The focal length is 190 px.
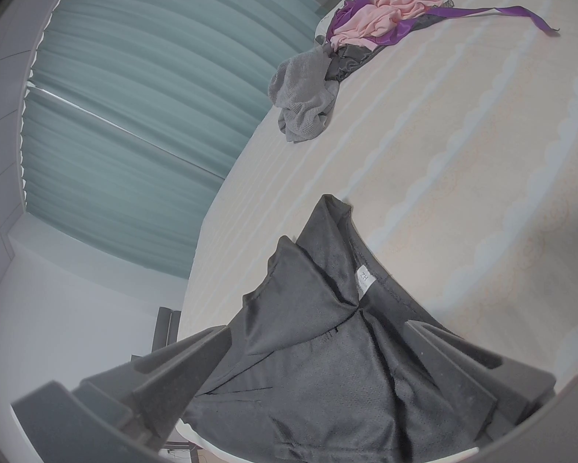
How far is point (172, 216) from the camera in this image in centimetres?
183.4

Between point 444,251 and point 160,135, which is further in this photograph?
point 160,135

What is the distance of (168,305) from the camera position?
2066 millimetres

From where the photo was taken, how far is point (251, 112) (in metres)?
1.349

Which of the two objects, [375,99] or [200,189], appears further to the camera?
[200,189]

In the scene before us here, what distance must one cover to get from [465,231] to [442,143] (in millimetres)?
84

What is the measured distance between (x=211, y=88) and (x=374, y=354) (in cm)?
168.6

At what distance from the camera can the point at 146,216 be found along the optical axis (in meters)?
1.764

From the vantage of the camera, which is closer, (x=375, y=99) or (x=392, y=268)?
(x=392, y=268)

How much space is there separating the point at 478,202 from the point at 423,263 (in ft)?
0.193

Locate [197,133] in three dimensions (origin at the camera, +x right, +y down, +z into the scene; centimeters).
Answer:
(-75.0, -78.1, 137.7)

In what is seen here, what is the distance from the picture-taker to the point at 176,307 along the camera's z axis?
2.115 m

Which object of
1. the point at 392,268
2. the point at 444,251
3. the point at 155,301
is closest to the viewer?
the point at 444,251

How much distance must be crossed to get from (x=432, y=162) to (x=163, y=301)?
8.888 feet

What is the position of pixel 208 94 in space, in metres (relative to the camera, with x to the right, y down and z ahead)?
(-0.624, -1.012, 1.197)

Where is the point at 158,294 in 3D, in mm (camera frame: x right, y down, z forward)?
(-1628, 760, 2071)

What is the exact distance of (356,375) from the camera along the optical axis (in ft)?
0.359

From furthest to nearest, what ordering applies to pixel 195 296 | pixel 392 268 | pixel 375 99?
pixel 195 296
pixel 375 99
pixel 392 268

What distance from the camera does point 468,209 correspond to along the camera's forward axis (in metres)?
0.095

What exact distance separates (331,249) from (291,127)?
0.265 metres

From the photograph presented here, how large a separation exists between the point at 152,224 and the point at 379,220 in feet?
7.529

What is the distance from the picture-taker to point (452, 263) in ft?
0.313

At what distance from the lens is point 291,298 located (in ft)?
0.648
